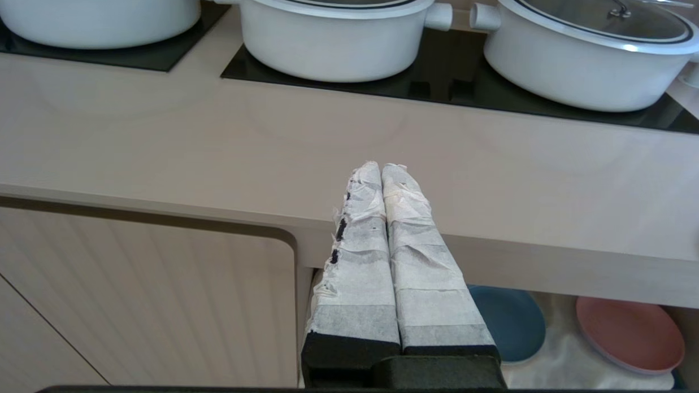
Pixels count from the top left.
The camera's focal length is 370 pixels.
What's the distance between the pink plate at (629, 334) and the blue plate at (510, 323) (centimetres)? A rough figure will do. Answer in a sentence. As the crow flies, the pink plate at (629, 334) to the blue plate at (510, 323) is 24 centimeters.
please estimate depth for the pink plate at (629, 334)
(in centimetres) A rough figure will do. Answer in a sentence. The pink plate at (629, 334) sits 76 centimeters from the camera.
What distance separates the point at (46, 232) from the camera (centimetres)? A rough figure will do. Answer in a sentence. Relative to the camera, the point at (46, 232) sits at a depth of 41 centimeters.
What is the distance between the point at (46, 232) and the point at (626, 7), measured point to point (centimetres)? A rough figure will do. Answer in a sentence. The point at (626, 7) lies at a distance from the point at (46, 232) of about 98 centimeters.
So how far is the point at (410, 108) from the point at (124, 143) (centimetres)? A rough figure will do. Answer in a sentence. A string stretched from the point at (410, 108) to the point at (124, 143) would measure 38 centimeters.
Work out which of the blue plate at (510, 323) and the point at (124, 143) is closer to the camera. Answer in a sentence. Looking at the blue plate at (510, 323) and the point at (124, 143), what sits nearer the lens is the point at (124, 143).
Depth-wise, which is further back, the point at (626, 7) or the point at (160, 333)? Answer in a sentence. Depth comparison of the point at (626, 7) and the point at (160, 333): the farther is the point at (626, 7).
